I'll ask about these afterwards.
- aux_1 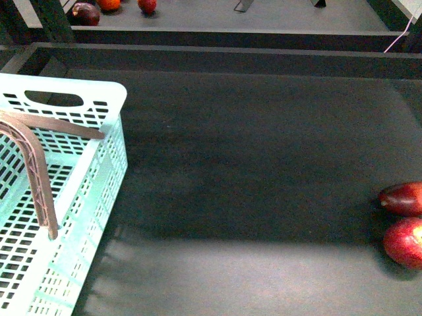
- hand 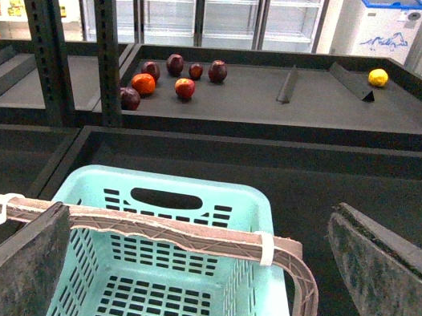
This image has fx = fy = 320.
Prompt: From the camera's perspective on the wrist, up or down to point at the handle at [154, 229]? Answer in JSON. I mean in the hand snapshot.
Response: {"answer": "down"}

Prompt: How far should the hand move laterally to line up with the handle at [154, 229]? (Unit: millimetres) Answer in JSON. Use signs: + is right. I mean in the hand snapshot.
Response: {"right_mm": -21}

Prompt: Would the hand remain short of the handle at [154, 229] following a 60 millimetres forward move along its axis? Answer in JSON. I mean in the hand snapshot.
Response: {"answer": true}

